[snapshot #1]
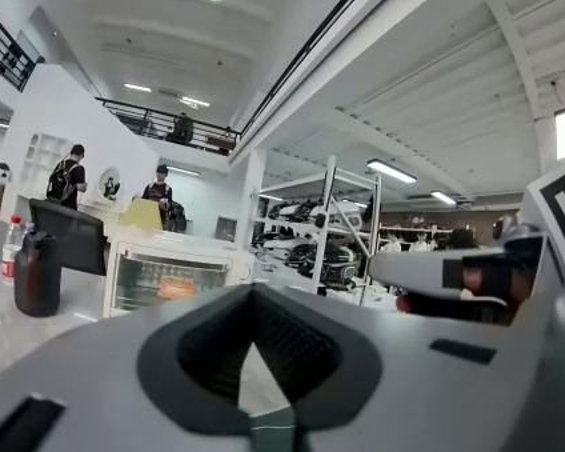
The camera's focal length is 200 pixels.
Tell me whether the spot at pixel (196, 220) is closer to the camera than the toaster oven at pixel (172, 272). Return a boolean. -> false
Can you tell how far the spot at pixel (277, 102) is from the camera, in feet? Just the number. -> 7.7
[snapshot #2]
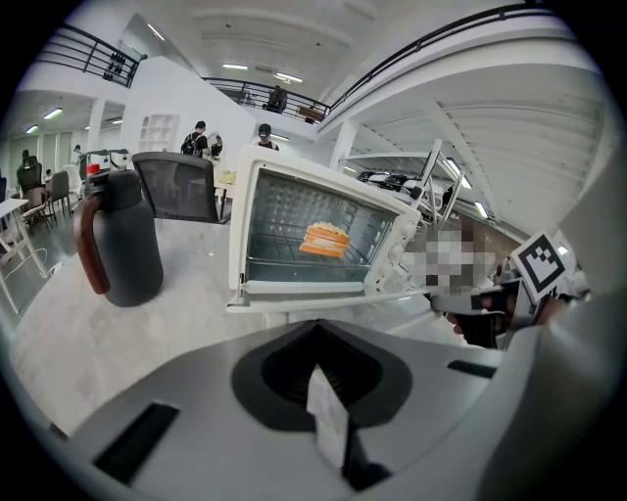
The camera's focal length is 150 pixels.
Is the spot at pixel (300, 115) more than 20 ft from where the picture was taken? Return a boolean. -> false
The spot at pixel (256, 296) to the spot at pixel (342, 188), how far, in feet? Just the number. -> 0.9
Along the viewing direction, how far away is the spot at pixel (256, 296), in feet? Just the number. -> 0.9
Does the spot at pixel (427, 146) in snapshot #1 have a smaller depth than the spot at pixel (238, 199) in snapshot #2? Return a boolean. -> false
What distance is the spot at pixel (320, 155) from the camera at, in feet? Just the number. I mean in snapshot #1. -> 13.5
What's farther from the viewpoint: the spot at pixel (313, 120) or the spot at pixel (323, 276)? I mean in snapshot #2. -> spot at pixel (313, 120)
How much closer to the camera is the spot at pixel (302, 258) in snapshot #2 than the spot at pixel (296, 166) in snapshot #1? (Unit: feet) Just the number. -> 14.5
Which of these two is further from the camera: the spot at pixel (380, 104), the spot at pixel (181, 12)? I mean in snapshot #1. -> spot at pixel (181, 12)
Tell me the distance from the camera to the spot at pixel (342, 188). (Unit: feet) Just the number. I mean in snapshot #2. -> 0.8
